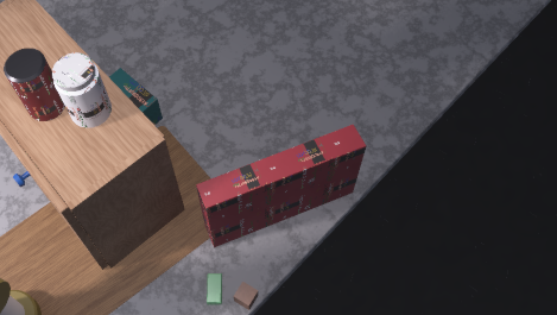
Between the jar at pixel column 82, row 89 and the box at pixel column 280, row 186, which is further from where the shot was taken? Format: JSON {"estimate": "box"}
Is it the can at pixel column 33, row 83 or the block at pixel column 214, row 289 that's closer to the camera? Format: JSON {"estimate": "can"}
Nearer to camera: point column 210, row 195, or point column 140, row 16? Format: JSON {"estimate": "point column 210, row 195"}
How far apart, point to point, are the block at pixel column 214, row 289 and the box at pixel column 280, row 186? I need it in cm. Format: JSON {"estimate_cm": 23.9}
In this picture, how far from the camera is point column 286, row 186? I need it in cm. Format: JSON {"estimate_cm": 111.0}
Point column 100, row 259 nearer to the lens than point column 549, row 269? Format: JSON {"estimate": true}
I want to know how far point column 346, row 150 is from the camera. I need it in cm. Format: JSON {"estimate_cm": 110.2}
